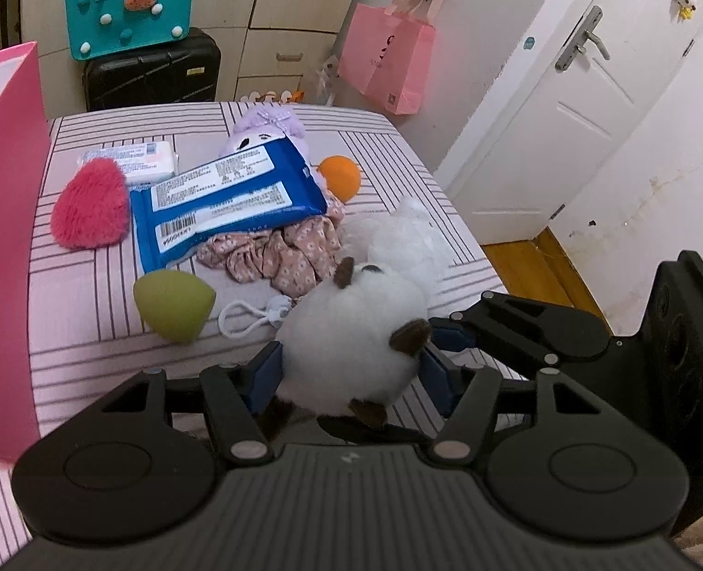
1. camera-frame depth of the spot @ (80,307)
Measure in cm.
around 16.4 cm
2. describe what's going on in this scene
a black gripper is holding a round white plush toy with brown bits over a striped tabletop. around it are a blue packet, a fuzzy pink thing, a green object, an orange ball and a patterned scrunchie. behind the table there are drawers, a black case, a pink bag and a white door.
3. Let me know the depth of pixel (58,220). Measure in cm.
around 15.9 cm
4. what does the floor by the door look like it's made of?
wood, or something wood-look
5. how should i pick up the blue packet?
grip it gently by an edge so the wrapper doesn't tear
